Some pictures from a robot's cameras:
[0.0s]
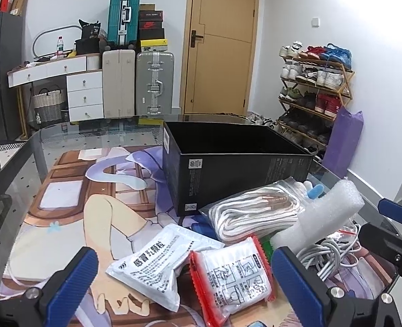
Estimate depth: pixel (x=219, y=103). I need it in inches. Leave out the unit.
104.0
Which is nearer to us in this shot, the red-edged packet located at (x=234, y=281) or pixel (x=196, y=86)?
red-edged packet located at (x=234, y=281)
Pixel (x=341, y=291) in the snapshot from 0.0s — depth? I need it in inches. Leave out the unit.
2.3
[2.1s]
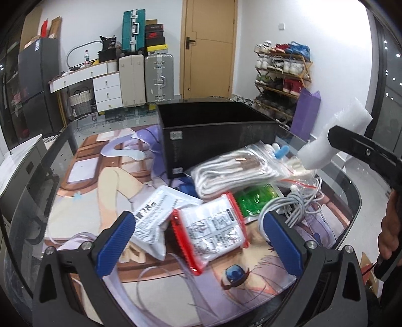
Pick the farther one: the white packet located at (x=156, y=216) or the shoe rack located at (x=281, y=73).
shoe rack
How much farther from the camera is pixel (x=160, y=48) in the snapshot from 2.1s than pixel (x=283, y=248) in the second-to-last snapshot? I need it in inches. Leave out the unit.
52.7
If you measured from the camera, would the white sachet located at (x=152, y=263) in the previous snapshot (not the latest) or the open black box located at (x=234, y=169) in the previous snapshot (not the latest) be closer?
white sachet
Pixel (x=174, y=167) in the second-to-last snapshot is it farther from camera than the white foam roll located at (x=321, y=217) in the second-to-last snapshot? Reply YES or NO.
YES
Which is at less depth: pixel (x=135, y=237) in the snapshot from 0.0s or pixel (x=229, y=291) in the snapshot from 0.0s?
pixel (x=229, y=291) in the snapshot from 0.0s
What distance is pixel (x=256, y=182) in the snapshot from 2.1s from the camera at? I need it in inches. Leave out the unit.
6.3
